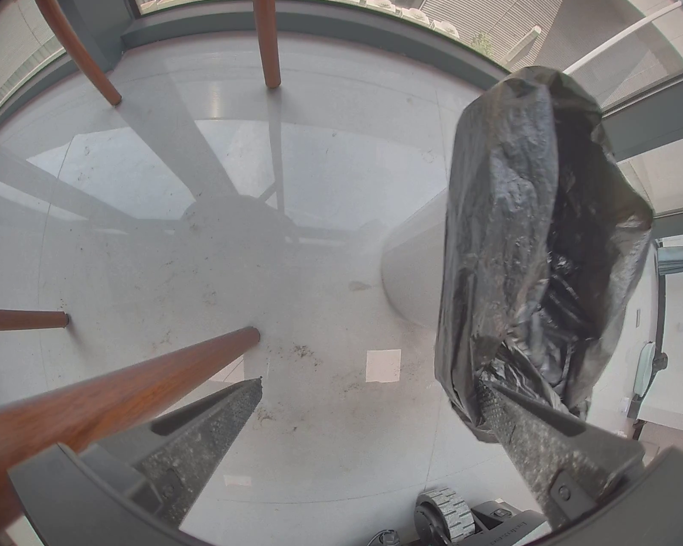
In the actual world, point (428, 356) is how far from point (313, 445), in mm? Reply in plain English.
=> Estimated: 236 millimeters.
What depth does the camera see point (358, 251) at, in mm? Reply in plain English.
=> 321 millimeters from the camera.
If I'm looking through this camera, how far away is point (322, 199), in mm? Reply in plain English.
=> Somewhere near 317 millimeters.
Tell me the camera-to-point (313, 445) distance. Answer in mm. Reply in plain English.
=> Estimated at 297 millimeters.
